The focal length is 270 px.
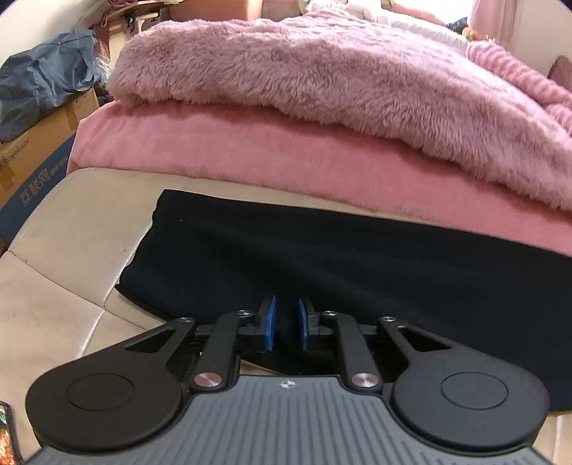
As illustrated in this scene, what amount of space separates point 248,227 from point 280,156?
0.104 metres

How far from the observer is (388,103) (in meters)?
0.231

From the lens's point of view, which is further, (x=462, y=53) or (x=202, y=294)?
(x=462, y=53)

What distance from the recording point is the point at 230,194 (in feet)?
0.787

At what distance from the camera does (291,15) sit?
1.346 metres

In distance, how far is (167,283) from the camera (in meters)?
0.163

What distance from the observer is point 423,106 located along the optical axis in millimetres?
226

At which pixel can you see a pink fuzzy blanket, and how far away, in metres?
(321, 89), 0.240 metres

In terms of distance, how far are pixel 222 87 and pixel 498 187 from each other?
0.346 metres

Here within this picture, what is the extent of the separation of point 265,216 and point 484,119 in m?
0.266

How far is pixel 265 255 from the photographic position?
0.570 feet

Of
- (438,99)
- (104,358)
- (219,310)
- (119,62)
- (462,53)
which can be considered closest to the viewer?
(104,358)

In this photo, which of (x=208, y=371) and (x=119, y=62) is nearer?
(x=208, y=371)

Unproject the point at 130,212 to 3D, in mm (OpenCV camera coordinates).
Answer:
(-148, -25, 222)

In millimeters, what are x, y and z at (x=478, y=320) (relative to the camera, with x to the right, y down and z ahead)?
(138, 59, 149)

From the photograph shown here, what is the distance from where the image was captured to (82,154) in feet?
0.963

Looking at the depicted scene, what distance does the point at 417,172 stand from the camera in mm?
251

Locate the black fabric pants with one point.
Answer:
(321, 258)

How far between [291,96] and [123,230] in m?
0.211
